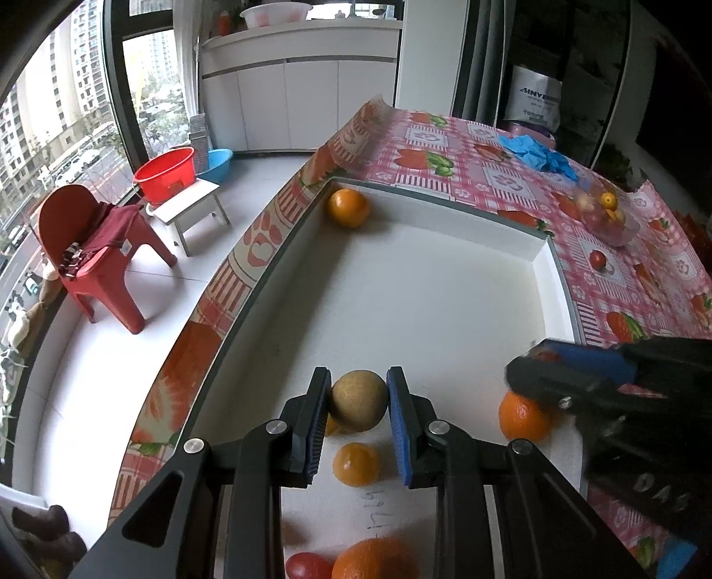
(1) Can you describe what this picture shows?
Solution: A black gripper holds a round tan-brown fruit over a white tray with oranges and other fruit, on a table with a red and white patterned cloth in a bright room by large windows.
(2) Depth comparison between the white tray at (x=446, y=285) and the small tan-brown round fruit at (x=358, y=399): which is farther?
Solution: The white tray is the more distant one.
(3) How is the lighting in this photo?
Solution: Daylight from the windows, with a darker right side.
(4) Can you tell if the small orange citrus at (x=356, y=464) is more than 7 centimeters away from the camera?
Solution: Yep
